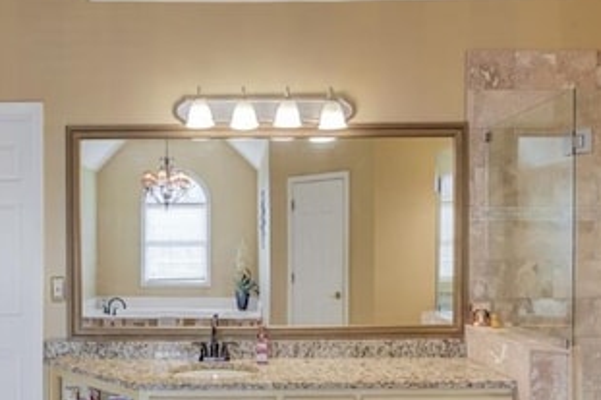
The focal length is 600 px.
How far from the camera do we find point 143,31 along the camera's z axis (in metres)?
3.16

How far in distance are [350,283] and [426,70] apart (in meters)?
1.17

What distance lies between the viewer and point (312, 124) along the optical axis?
320 cm

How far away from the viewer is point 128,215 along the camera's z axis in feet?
10.1

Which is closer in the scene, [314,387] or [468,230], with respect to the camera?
[314,387]

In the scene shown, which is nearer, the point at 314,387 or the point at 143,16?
the point at 314,387

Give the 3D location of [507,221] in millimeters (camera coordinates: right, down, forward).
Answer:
(1045, 124, 3256)

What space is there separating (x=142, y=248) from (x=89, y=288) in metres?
0.35

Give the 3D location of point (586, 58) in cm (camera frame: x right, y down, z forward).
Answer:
(144, -70, 338)

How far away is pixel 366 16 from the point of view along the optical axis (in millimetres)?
3290

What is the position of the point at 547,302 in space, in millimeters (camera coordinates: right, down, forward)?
(1185, 511, 3061)

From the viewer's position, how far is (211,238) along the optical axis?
308cm

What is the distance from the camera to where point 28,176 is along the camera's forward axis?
10.0ft

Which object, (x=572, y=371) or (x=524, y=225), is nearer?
(x=572, y=371)

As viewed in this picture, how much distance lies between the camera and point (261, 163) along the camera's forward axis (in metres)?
3.17

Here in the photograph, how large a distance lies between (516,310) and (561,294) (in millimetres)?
217

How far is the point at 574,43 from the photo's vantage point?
11.1 feet

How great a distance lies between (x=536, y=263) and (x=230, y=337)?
1573 mm

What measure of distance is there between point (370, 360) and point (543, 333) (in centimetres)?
82

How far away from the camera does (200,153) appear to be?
123 inches

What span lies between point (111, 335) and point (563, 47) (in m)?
2.78
